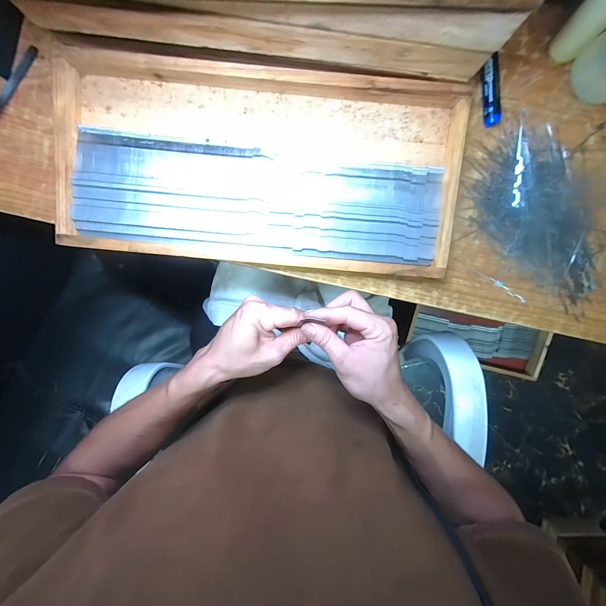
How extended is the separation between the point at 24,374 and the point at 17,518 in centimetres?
86.4

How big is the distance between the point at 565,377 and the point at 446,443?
121.2 cm

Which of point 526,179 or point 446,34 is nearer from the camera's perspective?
point 446,34

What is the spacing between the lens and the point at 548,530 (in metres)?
1.125

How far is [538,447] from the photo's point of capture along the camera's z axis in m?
1.142

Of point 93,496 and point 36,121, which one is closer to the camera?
point 93,496

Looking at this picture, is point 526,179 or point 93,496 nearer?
point 93,496

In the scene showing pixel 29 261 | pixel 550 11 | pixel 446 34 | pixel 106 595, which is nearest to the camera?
pixel 106 595

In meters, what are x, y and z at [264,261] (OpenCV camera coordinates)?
(-0.044, -0.048, 0.312)

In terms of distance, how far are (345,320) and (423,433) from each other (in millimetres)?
149

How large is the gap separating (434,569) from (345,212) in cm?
31.3

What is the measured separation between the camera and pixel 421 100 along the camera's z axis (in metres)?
0.290

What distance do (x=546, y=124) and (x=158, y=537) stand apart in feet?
1.752

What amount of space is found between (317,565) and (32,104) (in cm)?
51.8

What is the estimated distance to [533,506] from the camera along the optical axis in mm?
1165

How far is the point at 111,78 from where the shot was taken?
295mm

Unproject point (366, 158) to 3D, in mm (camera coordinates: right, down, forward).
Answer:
(71, -163, 305)

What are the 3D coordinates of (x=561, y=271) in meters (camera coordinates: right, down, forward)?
(0.307, -0.038, 0.321)

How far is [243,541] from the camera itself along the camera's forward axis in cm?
18.4

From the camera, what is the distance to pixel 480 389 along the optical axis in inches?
16.97

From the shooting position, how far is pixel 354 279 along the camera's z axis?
32.5 centimetres

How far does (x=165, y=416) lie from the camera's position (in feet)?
1.018

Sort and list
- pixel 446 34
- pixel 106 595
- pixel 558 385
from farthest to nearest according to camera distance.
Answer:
pixel 558 385 → pixel 446 34 → pixel 106 595
